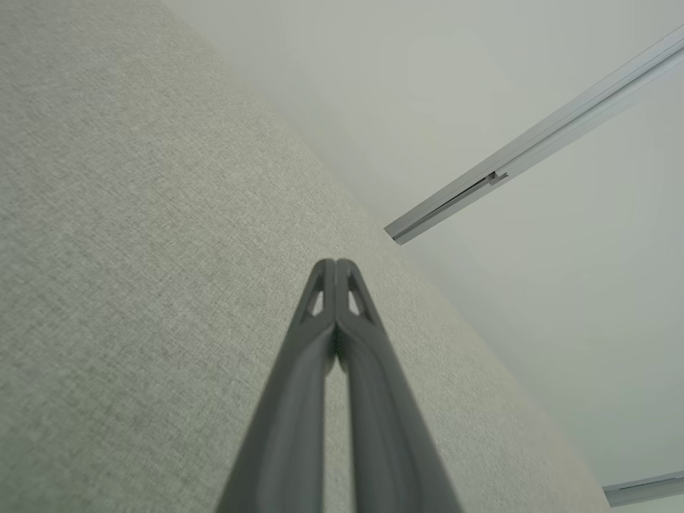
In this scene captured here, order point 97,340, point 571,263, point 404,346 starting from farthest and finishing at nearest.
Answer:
point 571,263, point 404,346, point 97,340

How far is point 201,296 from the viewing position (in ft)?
0.61

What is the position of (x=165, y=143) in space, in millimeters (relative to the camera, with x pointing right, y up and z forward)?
(-117, 75, 229)

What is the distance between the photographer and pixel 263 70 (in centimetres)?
65.0

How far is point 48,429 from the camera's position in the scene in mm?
119

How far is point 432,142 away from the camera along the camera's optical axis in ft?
2.16

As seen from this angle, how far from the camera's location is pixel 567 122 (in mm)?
597

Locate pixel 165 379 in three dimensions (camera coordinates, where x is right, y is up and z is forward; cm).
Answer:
(-7.7, -5.4, 15.4)

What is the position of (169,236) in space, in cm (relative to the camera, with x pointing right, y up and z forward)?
(-9.5, 1.1, 19.1)

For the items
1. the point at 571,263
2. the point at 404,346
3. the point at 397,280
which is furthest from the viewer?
the point at 571,263

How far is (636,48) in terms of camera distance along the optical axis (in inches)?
20.48

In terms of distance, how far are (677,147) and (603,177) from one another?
123 millimetres

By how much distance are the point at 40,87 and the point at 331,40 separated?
52.9cm

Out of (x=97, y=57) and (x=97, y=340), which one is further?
(x=97, y=57)

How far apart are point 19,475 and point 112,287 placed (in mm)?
75

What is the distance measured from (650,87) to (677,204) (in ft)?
0.76

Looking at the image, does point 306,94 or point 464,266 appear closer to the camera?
point 306,94

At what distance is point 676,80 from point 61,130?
812 millimetres

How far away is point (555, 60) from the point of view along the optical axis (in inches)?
21.75

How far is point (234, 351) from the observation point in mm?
185

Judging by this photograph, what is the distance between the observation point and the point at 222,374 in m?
0.17

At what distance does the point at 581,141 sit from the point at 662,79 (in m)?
0.14

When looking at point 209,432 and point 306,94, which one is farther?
point 306,94
